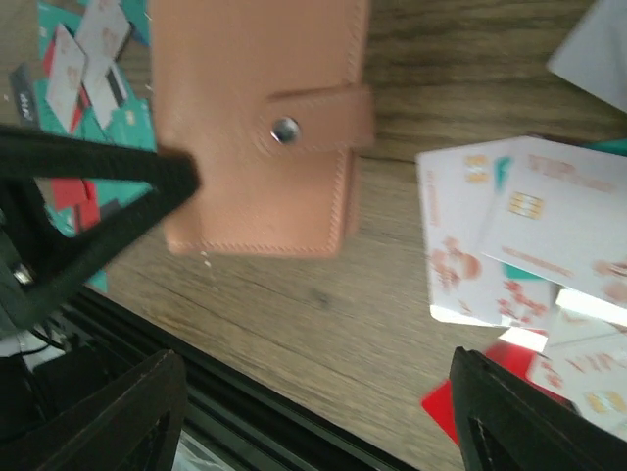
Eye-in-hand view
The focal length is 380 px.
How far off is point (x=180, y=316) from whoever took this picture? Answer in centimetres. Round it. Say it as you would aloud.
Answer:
thirty-four centimetres
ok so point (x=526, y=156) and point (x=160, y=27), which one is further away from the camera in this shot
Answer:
point (x=526, y=156)
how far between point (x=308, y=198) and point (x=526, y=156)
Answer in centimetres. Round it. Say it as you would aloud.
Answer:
nine centimetres
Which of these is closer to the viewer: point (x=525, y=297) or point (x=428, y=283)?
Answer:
point (x=525, y=297)
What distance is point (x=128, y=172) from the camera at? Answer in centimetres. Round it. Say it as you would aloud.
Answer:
fourteen centimetres
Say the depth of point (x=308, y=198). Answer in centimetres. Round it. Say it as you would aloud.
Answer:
fifteen centimetres
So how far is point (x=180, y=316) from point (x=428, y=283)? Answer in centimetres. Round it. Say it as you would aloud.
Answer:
twenty-three centimetres
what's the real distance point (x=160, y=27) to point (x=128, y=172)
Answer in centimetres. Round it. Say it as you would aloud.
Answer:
five centimetres
